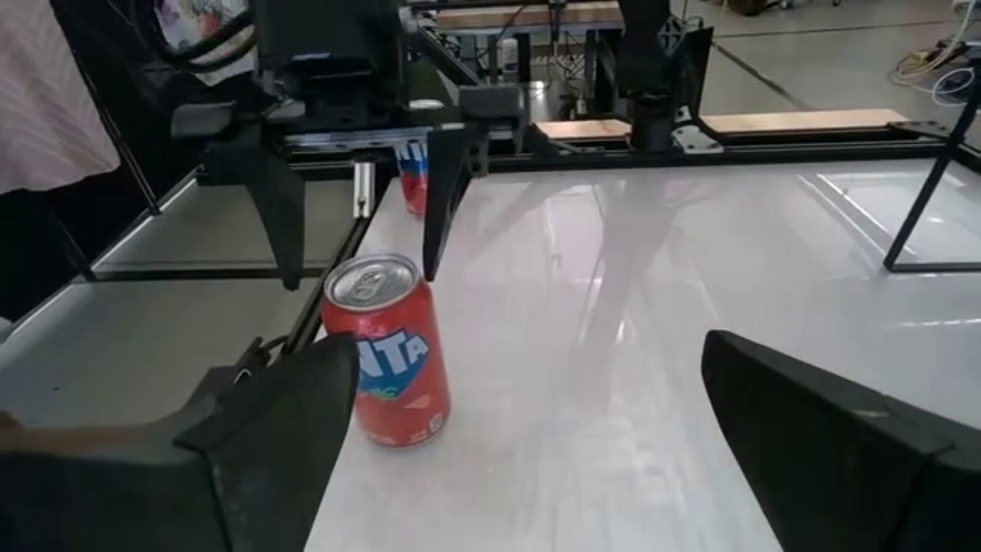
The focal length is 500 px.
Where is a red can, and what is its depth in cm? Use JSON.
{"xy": [376, 289], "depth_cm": 27.9}
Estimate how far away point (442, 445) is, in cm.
33.6
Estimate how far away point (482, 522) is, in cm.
29.2
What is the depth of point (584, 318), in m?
0.430
